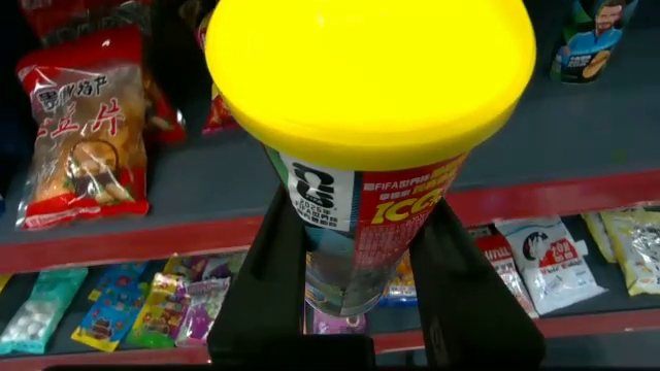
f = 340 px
range to the spot at (189, 307) (m) = 0.712
the spot at (90, 62) depth (from camera) (m) = 0.446
closest to lens, the spot at (88, 178) or the spot at (571, 265) = spot at (88, 178)
distance from camera to the spot at (150, 201) (m) = 0.415
the spot at (528, 164) distance from lens (m) = 0.345
the spot at (236, 224) depth estimate (m) = 0.370
